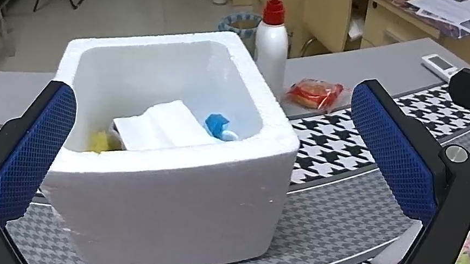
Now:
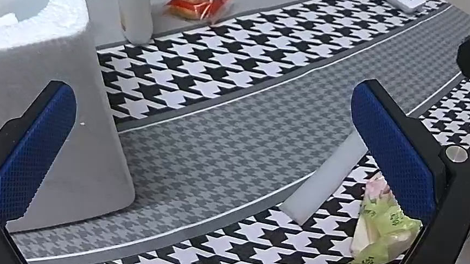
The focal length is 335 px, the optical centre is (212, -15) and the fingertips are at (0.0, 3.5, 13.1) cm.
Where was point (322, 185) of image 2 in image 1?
[401, 247]
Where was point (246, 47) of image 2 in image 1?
[353, 136]
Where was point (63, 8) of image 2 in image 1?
[276, 128]
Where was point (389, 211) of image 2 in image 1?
out of view
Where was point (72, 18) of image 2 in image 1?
[287, 138]
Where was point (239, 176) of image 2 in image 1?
[344, 238]
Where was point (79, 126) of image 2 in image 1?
[268, 202]
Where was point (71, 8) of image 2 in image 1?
[282, 129]
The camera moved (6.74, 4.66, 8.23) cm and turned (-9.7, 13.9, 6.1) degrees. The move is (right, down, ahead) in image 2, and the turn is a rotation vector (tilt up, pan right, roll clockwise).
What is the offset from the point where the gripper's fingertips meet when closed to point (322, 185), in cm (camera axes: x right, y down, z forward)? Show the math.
In image 1: (401, 247)
Lens distortion: too large to triangulate
Depth by eye ≈ 20.8 cm
Right of the camera ≈ 8.2 cm
Down from the camera ≈ 14.9 cm
Offset = (right, down, depth) − fingertips = (8.2, 14.9, 20.8) − (0.0, 3.5, 13.1) = (8.2, 11.4, 7.7) cm
Between the fingers? no
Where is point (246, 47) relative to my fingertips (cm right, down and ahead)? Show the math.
In image 1: (353, 136)
Lens distortion: too large to triangulate
Depth by eye ≈ 38.0 cm
Right of the camera ≈ 4.0 cm
Down from the camera ≈ 7.1 cm
Offset = (right, down, depth) − fingertips = (4.0, 7.1, 38.0) − (0.0, 3.5, 13.1) = (4.0, 3.6, 24.9) cm
Between the fingers? no
